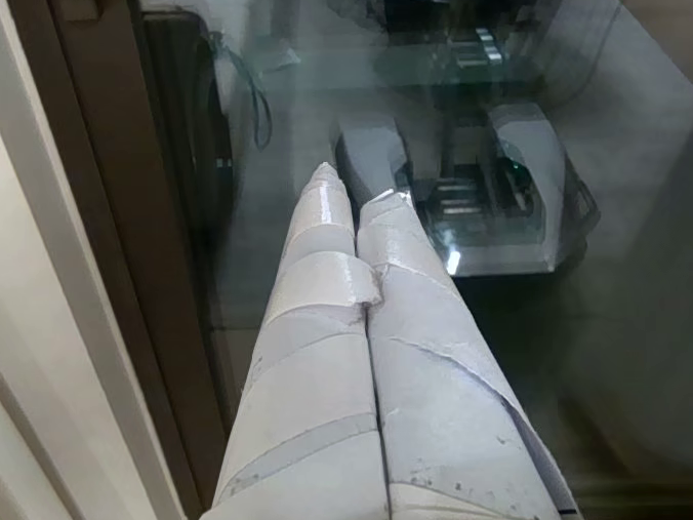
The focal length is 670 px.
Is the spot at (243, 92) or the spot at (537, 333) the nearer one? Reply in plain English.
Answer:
In the comparison between the spot at (243, 92) and the spot at (537, 333), the closer to the camera is the spot at (243, 92).
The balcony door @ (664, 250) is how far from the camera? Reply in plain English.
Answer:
From the look of it, the balcony door @ (664, 250) is 32.4in from the camera.
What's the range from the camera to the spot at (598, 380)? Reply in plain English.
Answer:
The estimated depth of the spot at (598, 380) from the camera is 39.1in.
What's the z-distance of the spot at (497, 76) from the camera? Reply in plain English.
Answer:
The image puts the spot at (497, 76) at a depth of 25.8in.
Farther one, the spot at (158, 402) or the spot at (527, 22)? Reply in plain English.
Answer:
In this photo, of the spot at (158, 402) and the spot at (527, 22), the more distant one is the spot at (158, 402).
